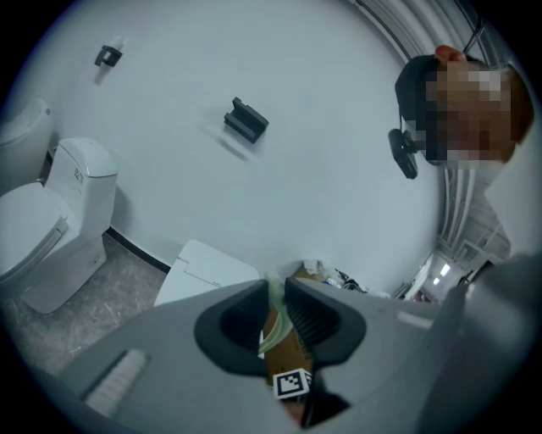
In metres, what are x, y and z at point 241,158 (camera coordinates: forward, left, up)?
(0.558, 0.156, 0.276)

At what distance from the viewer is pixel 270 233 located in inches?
29.19

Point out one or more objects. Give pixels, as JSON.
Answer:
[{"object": "green handle", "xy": [274, 332]}]

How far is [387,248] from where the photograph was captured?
1.057m

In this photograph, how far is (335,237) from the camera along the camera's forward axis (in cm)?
84.0

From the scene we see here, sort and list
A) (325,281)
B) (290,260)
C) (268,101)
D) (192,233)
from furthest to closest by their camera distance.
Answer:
(290,260) → (325,281) → (192,233) → (268,101)

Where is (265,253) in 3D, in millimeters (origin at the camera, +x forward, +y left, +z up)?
(794, 60, -228)

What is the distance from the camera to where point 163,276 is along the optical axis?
2.277 ft

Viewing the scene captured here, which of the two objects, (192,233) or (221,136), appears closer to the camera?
(221,136)

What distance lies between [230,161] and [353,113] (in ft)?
2.377

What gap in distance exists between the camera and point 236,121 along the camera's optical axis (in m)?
0.422

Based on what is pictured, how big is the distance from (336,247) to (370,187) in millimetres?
484

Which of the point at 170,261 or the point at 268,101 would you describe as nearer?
the point at 268,101

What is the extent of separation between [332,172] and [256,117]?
47.6 centimetres

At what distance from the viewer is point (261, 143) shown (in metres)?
0.544

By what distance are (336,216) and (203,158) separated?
2.690ft

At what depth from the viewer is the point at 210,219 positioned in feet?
2.121

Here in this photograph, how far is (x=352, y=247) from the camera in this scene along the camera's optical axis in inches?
36.18
